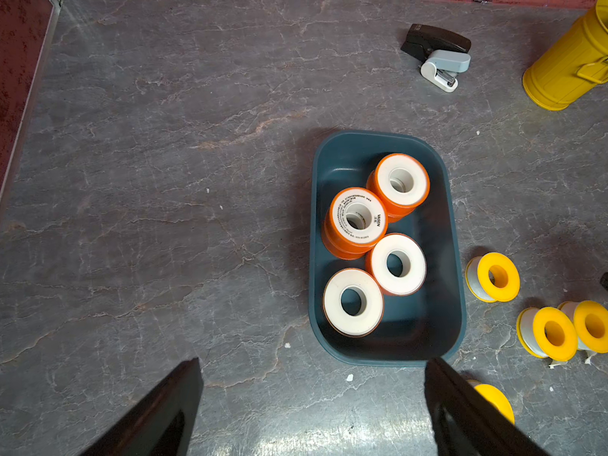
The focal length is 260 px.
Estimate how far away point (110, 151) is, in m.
0.34
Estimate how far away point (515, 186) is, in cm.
39.6
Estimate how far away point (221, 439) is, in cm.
26.7
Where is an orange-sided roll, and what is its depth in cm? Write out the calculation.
Position in the image: (398, 181)
Edge pixels: (383, 158), (414, 208)
Apparent size = sqrt((414 - 383)^2 + (208 - 158)^2) = 59 px
True size: about 7.0 cm
Depth = focal length * true size / apparent size = 260 * 7.0 / 59 = 30.8 cm
